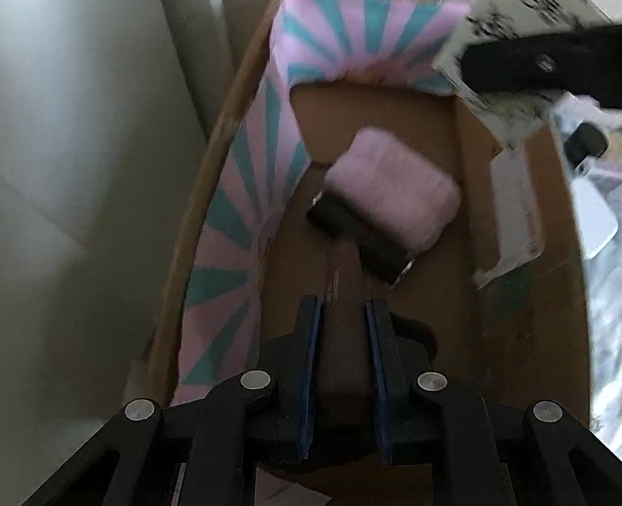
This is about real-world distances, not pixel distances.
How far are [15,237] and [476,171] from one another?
292 mm

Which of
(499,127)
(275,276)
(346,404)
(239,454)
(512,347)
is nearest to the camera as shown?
(239,454)

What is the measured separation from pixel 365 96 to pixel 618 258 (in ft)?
0.92

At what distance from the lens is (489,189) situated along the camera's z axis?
233 mm

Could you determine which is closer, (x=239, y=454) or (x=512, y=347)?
(x=239, y=454)

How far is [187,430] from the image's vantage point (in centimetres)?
7.4

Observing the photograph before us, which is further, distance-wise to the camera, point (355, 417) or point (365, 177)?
point (365, 177)

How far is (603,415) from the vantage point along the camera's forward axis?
0.22 metres

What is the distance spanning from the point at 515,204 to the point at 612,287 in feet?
0.54

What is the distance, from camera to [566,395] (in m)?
0.14

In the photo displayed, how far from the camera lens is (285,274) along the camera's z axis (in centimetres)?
26.7

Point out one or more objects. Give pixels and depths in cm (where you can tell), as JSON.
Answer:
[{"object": "slim brown pack", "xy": [344, 267], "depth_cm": 14.5}, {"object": "black cap", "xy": [586, 142]}, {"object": "pink pack", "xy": [394, 193], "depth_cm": 24.9}, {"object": "cardboard box", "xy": [541, 329], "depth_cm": 16.7}]

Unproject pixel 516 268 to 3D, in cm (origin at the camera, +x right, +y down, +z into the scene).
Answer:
(12.0, 1.0, 19.7)

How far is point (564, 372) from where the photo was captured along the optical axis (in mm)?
143

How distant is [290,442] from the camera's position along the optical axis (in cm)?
7.0

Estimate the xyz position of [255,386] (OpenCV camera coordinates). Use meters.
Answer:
(-0.013, 0.030, 0.081)

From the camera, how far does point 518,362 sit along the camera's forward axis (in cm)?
18.5
